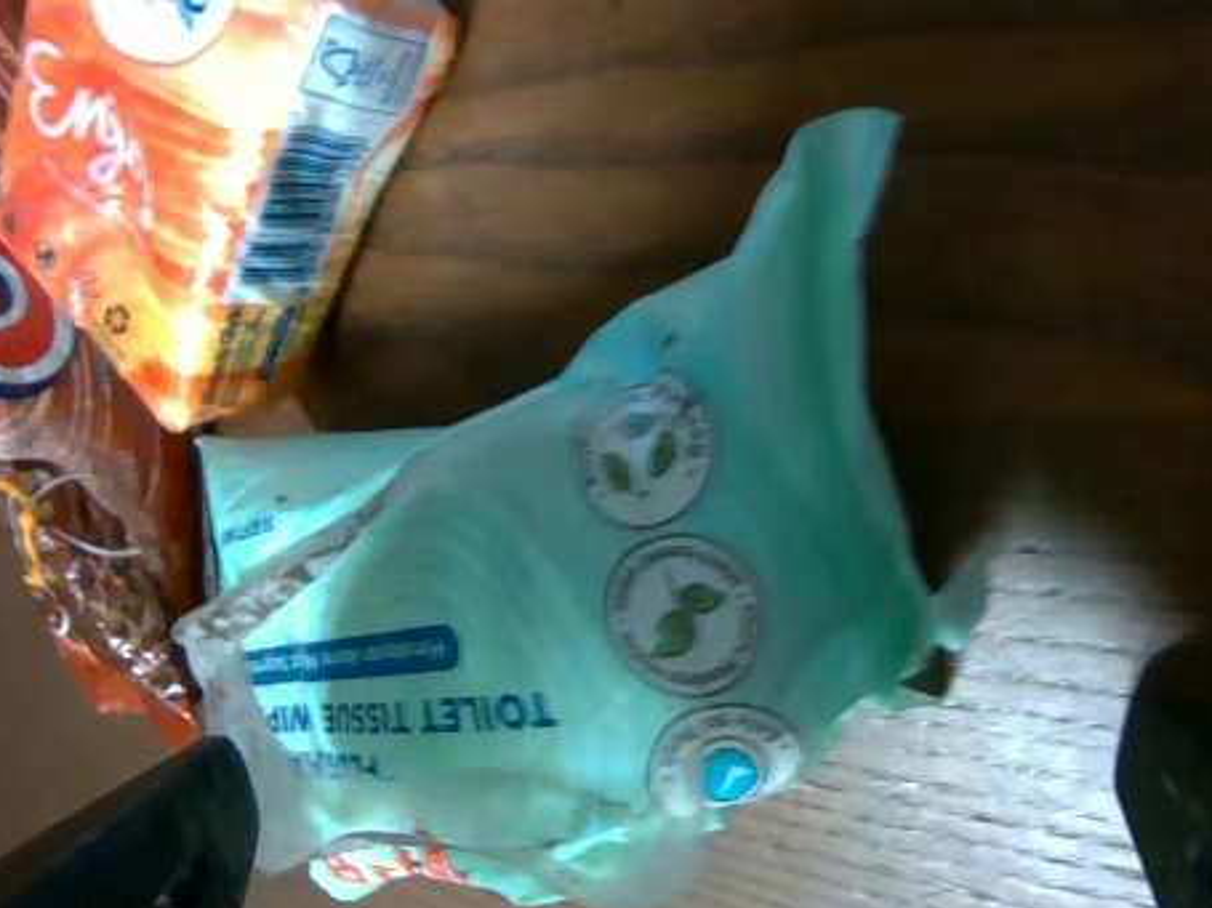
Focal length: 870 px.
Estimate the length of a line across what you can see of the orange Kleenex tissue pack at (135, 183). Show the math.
Actual size ≈ 5.6 cm
Opposite edges: (4, 158), (359, 227)
Size in pixels = sqrt((359 - 4)^2 + (227 - 158)^2) = 362 px
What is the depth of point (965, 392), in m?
0.096
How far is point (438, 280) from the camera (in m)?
0.133
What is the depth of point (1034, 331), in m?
0.091
